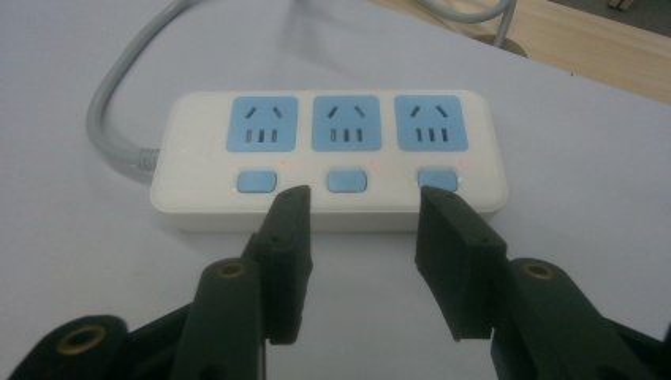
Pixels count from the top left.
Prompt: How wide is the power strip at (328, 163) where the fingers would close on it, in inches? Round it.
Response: 3 in.

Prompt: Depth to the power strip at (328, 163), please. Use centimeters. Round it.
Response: 16 cm.

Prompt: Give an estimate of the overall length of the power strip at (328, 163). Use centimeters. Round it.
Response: 16 cm.

